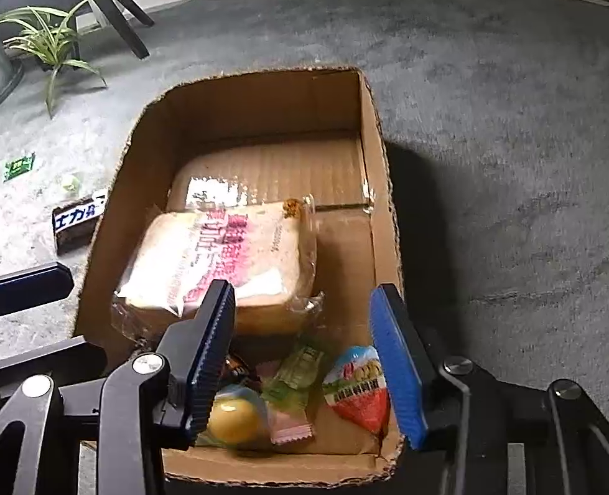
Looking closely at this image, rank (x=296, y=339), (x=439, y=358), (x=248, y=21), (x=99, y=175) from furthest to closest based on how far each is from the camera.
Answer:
(x=248, y=21) → (x=99, y=175) → (x=296, y=339) → (x=439, y=358)

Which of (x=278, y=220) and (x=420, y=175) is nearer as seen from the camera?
(x=278, y=220)

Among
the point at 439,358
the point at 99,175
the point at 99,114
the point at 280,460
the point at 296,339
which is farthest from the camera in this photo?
the point at 99,114

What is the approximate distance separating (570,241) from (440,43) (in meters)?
0.257

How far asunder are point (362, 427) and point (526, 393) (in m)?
0.140

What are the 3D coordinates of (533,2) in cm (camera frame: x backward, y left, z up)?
(-39.2, -33.4, 33.6)

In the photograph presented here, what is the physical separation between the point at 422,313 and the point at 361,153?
0.130 metres

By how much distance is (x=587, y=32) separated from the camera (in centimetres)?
35.1

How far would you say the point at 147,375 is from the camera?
0.247ft

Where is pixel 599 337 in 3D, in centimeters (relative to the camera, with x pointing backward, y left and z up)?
(-20.1, -20.1, -7.0)

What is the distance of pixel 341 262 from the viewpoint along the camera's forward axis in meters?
0.252

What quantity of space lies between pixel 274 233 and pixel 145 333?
0.326ft

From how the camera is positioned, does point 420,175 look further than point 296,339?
Yes

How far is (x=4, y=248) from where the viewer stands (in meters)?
0.298

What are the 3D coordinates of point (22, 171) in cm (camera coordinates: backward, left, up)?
(-34.6, 32.2, 7.5)

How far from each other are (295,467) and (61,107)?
472mm

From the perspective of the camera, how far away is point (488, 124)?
0.974 ft

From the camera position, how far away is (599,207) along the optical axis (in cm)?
24.4

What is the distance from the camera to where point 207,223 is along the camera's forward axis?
0.778 feet

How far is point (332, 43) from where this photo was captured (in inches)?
14.80

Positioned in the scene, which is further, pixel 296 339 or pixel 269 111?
pixel 269 111

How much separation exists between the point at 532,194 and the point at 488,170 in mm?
41

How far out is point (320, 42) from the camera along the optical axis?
38.0cm
